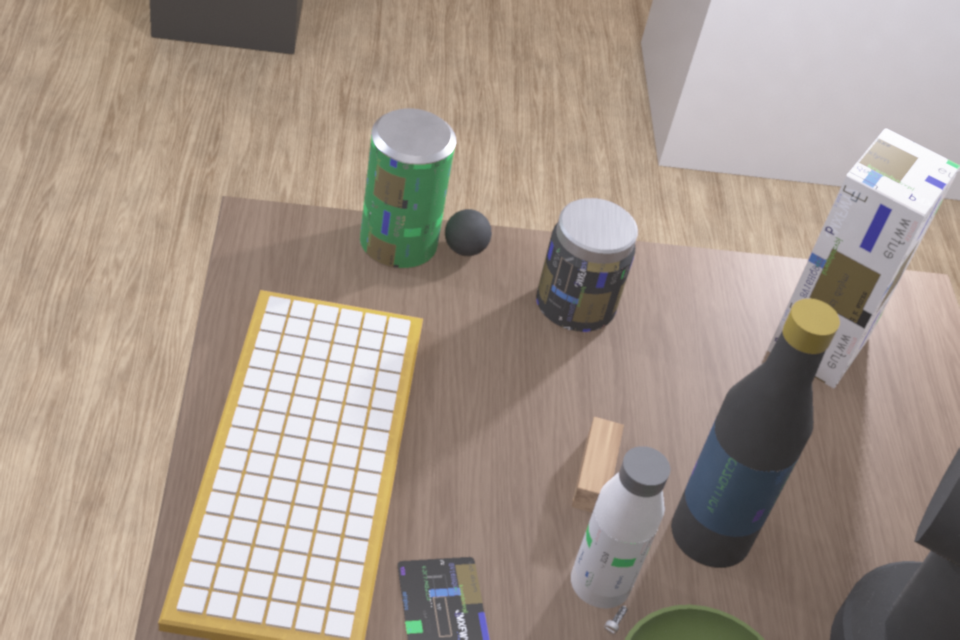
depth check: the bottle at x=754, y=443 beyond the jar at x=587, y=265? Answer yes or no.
No
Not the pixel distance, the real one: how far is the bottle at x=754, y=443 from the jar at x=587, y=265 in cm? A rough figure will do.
Around 24 centimeters
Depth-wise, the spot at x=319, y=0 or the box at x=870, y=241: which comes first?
The box at x=870, y=241
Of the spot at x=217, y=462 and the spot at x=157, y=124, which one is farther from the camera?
The spot at x=157, y=124
